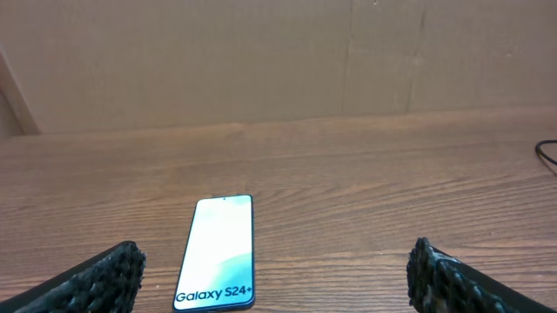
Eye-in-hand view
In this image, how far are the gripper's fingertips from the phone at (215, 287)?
0.204 m
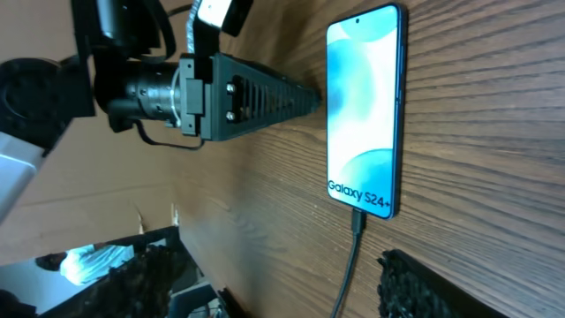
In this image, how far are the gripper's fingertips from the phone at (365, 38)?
0.186 m
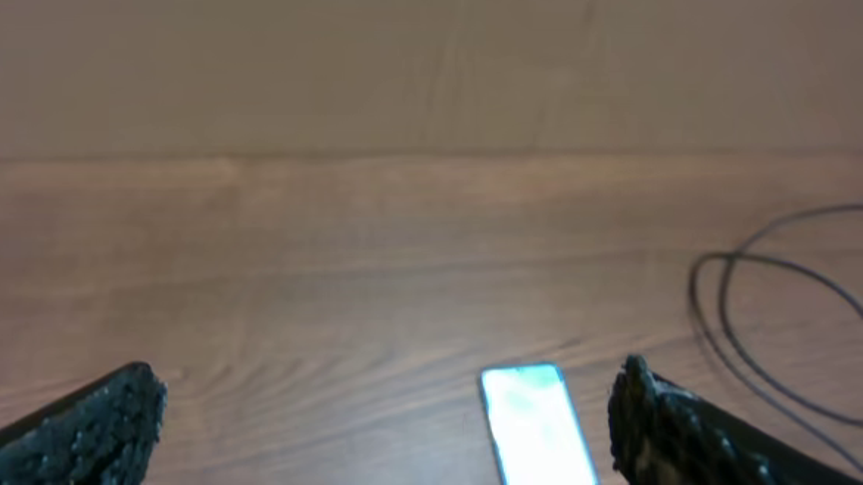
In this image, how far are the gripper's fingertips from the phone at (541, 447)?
0.360 m
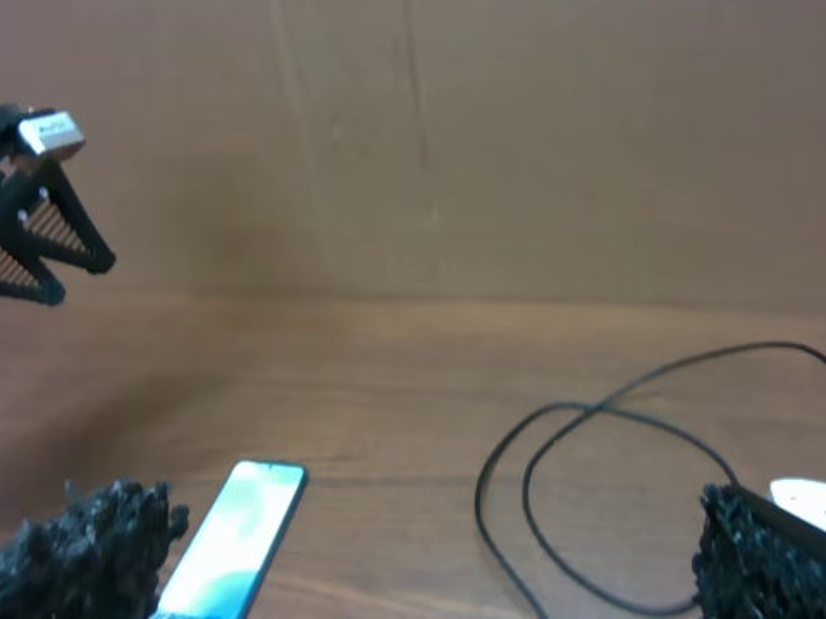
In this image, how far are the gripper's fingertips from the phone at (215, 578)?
0.431 m
